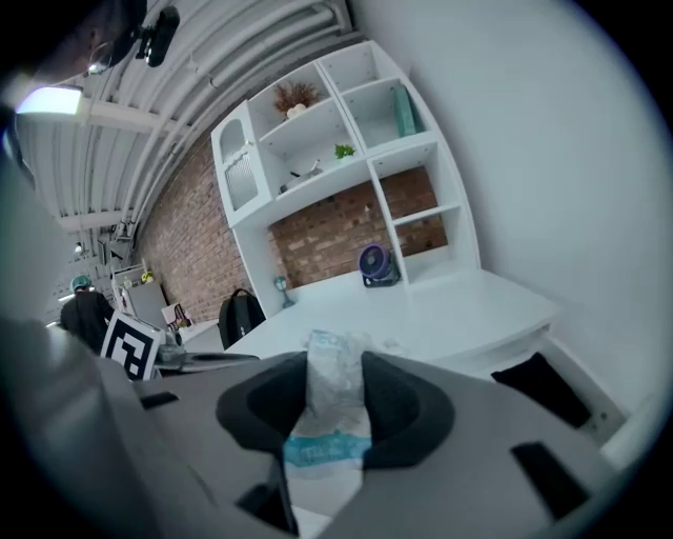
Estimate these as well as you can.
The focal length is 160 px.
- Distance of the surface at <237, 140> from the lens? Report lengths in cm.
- 58.9 cm.
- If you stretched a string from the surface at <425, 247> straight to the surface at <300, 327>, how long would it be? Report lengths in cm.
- 73.4 cm.
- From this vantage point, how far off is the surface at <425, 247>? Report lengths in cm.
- 79.3 cm.
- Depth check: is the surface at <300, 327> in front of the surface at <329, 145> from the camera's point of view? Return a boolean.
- True
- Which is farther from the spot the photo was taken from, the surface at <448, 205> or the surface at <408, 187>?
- The surface at <408, 187>.
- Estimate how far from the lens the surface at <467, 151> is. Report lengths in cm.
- 42.1 cm.
